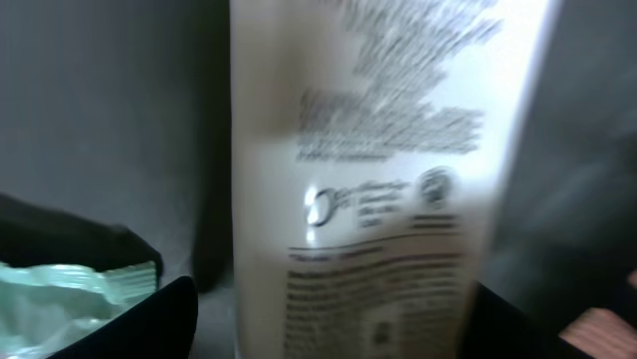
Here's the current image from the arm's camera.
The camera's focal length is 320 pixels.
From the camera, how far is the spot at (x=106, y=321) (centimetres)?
9.0 cm
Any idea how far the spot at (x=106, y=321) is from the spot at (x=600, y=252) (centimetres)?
14.7 cm
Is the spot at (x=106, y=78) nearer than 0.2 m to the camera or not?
Yes
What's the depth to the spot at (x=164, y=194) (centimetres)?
8.9 cm
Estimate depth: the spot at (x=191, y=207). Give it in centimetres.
9.1 cm
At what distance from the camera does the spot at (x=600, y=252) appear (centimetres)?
9.7 cm
